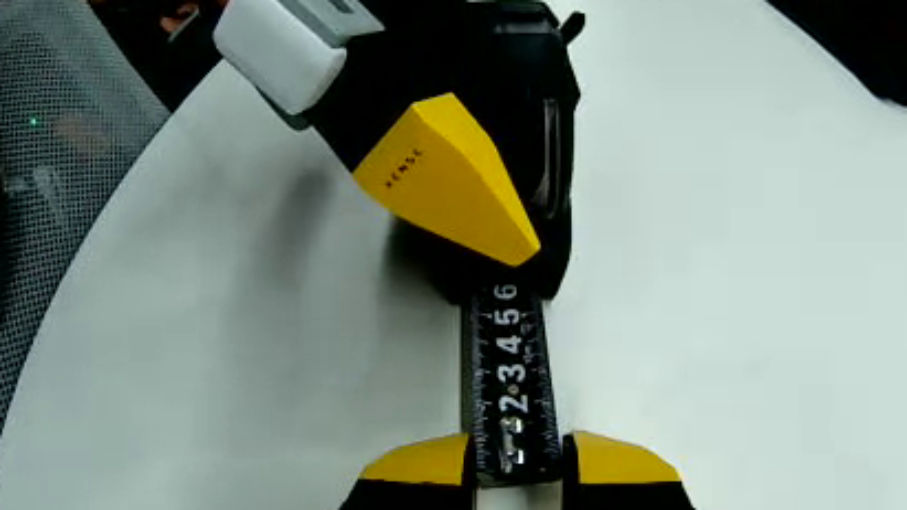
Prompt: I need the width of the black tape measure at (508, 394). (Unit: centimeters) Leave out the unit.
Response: 2.4

